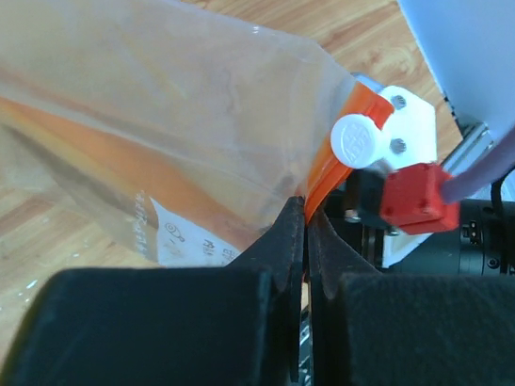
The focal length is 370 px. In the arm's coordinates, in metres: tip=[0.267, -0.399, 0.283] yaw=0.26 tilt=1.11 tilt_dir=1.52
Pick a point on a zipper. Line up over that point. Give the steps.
Zipper: pixel (329, 160)
Going straight down, the gripper lands at: (169, 211)
Gap right in the picture ≈ -0.006 m (measured parallel to the ground, though from here the point appears right of the landing spot)
Gap up in the picture ≈ 0.016 m
Picture right, in the arm's axes = (cos(yaw), sin(yaw)) = (cos(0.26), sin(0.26)) = (0.966, 0.257)
Picture up, in the arm's axes = (-sin(yaw), cos(yaw)) = (-0.257, 0.966)
Move = gap right × picture right + gap up × picture up = -0.006 × (0.966, 0.257) + 0.016 × (-0.257, 0.966) = (-0.010, 0.014) m
Goal = tip + move = (0.267, -0.399) + (-0.010, 0.014) = (0.257, -0.385) m
Distance to move = √((-0.010)² + 0.014²) = 0.017 m
Lined up already (within 0.02 m)? 0.017 < 0.02, so yes
